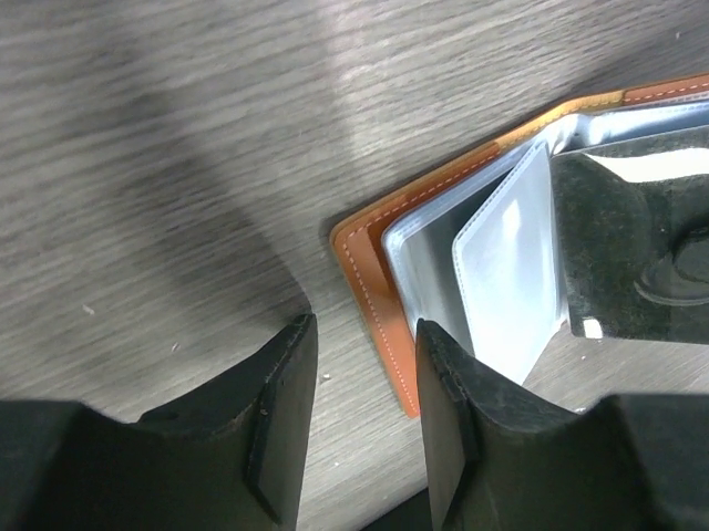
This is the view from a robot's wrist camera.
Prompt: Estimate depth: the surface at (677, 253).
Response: 6.1 in

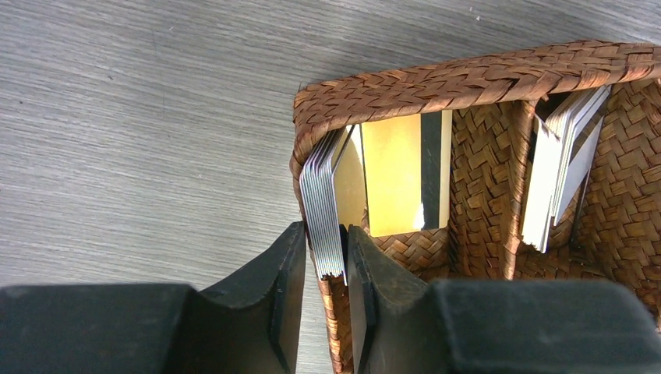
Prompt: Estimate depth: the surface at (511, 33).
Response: 7.4 in

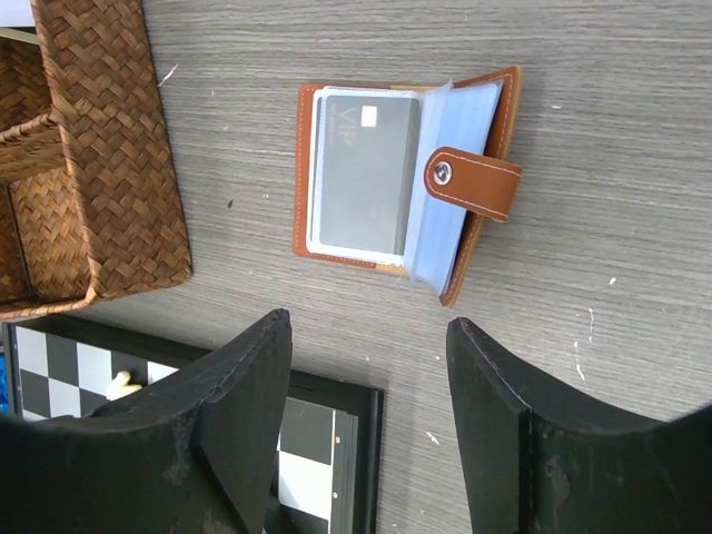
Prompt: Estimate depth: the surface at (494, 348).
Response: 4.3 in

